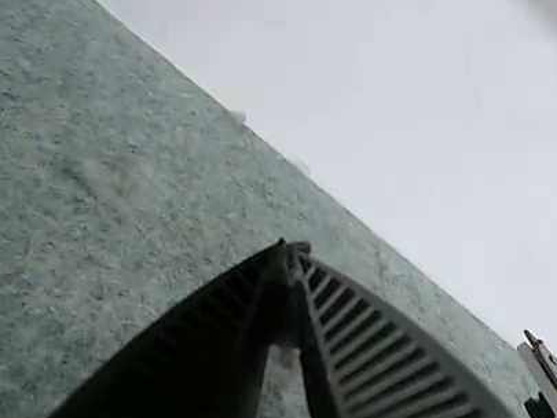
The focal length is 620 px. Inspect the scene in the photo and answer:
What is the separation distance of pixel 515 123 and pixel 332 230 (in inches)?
6.05

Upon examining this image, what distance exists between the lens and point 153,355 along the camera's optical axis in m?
0.10

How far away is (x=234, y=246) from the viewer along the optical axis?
0.36 meters

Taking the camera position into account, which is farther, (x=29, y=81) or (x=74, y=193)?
(x=29, y=81)

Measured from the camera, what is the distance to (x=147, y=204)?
0.34m

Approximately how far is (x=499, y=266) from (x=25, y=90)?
1.222 ft

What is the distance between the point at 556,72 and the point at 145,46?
290mm

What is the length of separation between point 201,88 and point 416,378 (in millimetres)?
395

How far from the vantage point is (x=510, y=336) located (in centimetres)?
53.1

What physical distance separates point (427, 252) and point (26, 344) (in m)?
0.34

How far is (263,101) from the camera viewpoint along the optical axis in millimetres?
462

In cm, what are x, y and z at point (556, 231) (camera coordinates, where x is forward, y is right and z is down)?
(47.8, 21.7, 1.8)

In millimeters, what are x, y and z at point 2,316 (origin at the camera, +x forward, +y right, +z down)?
(238, -102, 40)

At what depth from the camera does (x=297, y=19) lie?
16.84 inches

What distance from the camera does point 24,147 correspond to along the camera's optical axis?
0.992ft

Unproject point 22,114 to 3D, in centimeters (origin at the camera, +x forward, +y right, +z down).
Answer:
(31.7, -12.8, -4.7)

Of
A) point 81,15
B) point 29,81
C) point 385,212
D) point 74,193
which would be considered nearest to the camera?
point 74,193

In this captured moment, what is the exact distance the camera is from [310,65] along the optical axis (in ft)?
1.45

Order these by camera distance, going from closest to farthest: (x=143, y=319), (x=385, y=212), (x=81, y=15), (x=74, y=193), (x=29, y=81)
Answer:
(x=143, y=319), (x=74, y=193), (x=29, y=81), (x=81, y=15), (x=385, y=212)

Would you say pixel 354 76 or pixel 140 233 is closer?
pixel 140 233

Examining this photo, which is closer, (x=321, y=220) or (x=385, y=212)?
(x=321, y=220)

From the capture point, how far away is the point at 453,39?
0.42 meters

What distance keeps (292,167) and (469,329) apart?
0.19 meters
